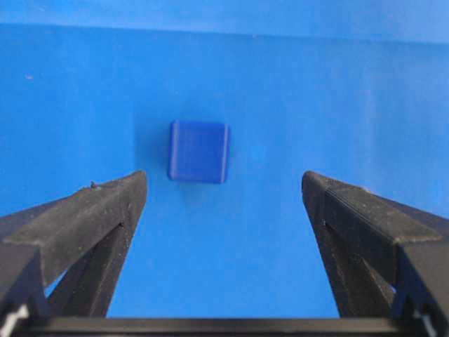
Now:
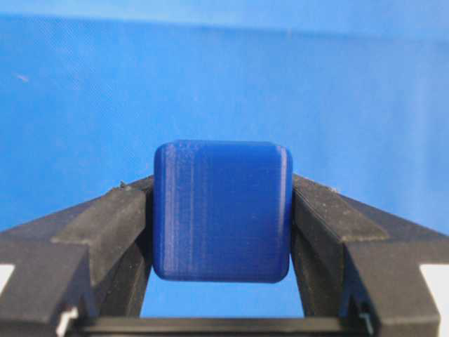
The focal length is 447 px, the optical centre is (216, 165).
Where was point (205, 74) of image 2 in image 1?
[186, 70]
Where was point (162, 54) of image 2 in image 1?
[149, 54]
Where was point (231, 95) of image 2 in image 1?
[207, 88]
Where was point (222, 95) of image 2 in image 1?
[200, 88]
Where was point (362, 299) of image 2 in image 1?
on the gripper
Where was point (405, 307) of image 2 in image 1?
on the gripper
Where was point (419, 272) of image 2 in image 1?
moved
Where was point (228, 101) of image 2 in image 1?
[205, 93]
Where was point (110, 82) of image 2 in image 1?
[107, 79]
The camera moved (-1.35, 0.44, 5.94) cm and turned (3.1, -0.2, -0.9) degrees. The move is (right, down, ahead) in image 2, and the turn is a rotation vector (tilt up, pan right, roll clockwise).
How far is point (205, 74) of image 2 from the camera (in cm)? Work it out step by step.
Same point in image 1: (186, 70)
Lens distortion: small
With the camera's turn undone = (186, 70) rotated by (-3.1, 0.2, 0.9) degrees = (189, 95)
Parallax in y = 95 - 74 = 21 px
Pixels from centre = 95 - 165 = -70 px
Depth = (focal length * move down - pixels from centre * move ahead) / parallax = (447 * 0.44 - (-70) * 5.94) / 21 = (196.68 - (-415.8)) / 21 = 612.48 / 21 = 29.2 cm
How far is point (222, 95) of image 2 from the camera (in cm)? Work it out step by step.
Same point in image 1: (200, 88)
Lens distortion: small
With the camera's turn undone = (200, 88) rotated by (-3.1, 0.2, 0.9) degrees = (203, 112)
Parallax in x = 203 - 222 = -19 px
Pixels from centre = 203 - 216 = -13 px
Depth = (focal length * move right - pixels from centre * move ahead) / parallax = (447 * (-1.35) - (-13) * 5.94) / (-19) = (-603.45 - (-77.22)) / (-19) = -526.23 / (-19) = 27.7 cm
